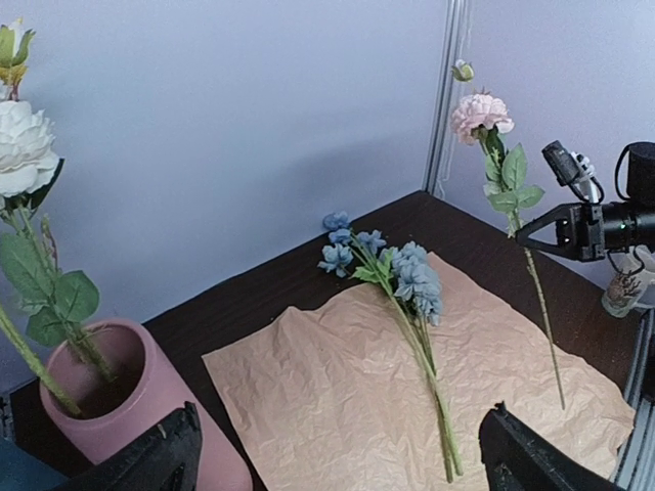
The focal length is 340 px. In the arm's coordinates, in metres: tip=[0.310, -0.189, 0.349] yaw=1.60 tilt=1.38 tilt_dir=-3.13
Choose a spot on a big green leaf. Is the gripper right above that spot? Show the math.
Big green leaf: pixel (76, 292)
Spot straight below the gripper: below the picture
Error right in the picture: about -0.163 m
Error up in the picture: about 0.079 m
Picture right, in the arm's axes = (cos(yaw), sin(yaw)) = (cos(1.60), sin(1.60)) = (-0.029, 1.000)
Picture up, in the arm's axes = (-sin(yaw), cos(yaw)) = (-1.000, -0.029)
Move = error right * picture right + error up * picture up = -0.163 * (-0.029, 1.000) + 0.079 * (-1.000, -0.029) = (-0.074, -0.165) m
Goal = tip + move = (0.310, -0.189) + (-0.074, -0.165) = (0.236, -0.354) m
Distance to move = sqrt((-0.074)^2 + (-0.165)^2) = 0.181 m
Lined up (within 0.02 m)? 0.181 >= 0.02, so no
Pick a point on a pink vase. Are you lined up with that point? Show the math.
Pink vase: pixel (156, 389)
Spot straight below the gripper: below the picture
Error right in the picture: about -0.105 m
Error up in the picture: about 0.048 m
Picture right, in the arm's axes = (cos(yaw), sin(yaw)) = (cos(1.60), sin(1.60)) = (-0.029, 1.000)
Picture up, in the arm's axes = (-sin(yaw), cos(yaw)) = (-1.000, -0.029)
Move = error right * picture right + error up * picture up = -0.105 * (-0.029, 1.000) + 0.048 * (-1.000, -0.029) = (-0.045, -0.106) m
Goal = tip + move = (0.310, -0.189) + (-0.045, -0.106) = (0.265, -0.295) m
Distance to move = sqrt((-0.045)^2 + (-0.106)^2) = 0.115 m
Lined up (within 0.02 m)? 0.115 >= 0.02, so no
